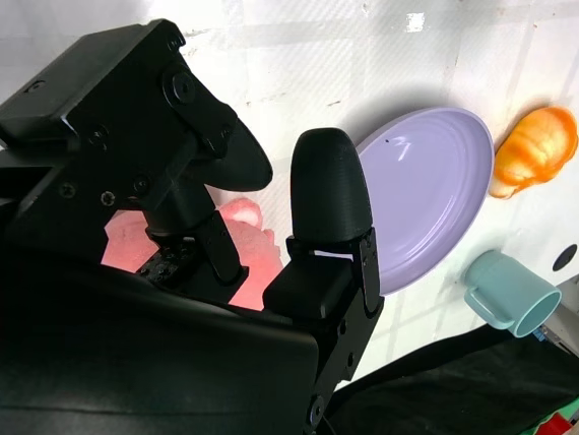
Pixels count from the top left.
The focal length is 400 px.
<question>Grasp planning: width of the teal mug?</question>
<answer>About 11.3 centimetres, judging by the image.</answer>
